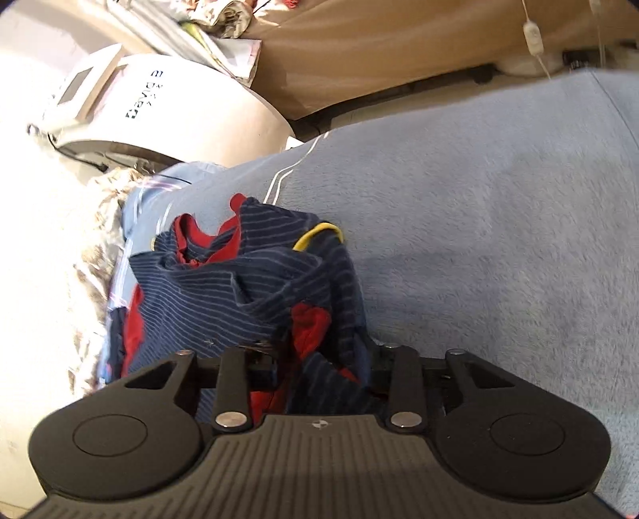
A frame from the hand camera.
What is the distance between the camera and the point at 429,273? I need it in cm. No need to be exact. 14 cm.
Please tell me the depth of the point at 383,339 as seen from the camera. I need it in cm. No need to be exact. 14 cm.
Distance of the point at 467,226 from the lens? I need it in cm. No need to be exact. 13 cm.
Q: distance between the point at 159,162 and the point at 504,219? I need it in cm. No need to be exact. 80 cm.
What is the Euclidean distance between the point at 383,339 and the point at 429,273? I need it in cm. No need to be exact. 4 cm.
From the camera, how far is the point at 281,261? I need it in cm. No need to be exact. 15 cm.
